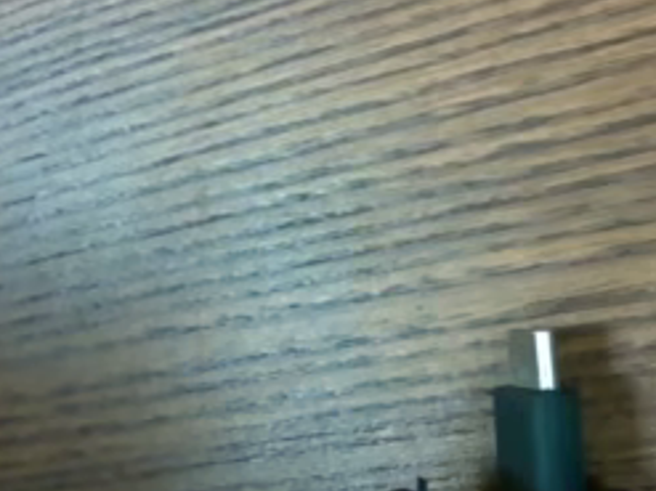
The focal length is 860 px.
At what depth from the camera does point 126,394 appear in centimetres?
12.4

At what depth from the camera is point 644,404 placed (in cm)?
9.3

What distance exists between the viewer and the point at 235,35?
11.9 centimetres

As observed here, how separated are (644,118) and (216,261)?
0.058 meters

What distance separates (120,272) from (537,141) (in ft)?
0.198

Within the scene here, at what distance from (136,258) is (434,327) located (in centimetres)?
4.4

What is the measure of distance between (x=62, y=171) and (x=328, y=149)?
4.1 cm

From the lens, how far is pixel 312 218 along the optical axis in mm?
113

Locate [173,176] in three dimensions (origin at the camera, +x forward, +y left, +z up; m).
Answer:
(0.122, 0.020, 0.009)

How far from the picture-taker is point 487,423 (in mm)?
101

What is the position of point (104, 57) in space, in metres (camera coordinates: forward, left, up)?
(0.129, 0.030, 0.026)

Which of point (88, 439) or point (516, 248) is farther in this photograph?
point (88, 439)

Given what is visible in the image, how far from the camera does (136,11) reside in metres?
0.127

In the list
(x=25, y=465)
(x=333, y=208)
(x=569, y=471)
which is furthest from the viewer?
(x=25, y=465)

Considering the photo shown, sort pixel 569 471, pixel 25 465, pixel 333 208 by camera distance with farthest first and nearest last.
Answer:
pixel 25 465
pixel 333 208
pixel 569 471

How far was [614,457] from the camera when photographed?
0.308 ft

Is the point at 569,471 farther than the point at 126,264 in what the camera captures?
No

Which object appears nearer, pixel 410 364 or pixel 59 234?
pixel 410 364

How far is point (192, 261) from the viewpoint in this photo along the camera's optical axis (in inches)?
4.75

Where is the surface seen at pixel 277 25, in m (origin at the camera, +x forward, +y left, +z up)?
(0.116, 0.006, 0.029)

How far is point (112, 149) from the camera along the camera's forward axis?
12.7 centimetres

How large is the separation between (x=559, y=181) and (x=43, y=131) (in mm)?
75

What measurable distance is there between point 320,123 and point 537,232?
3.2 centimetres
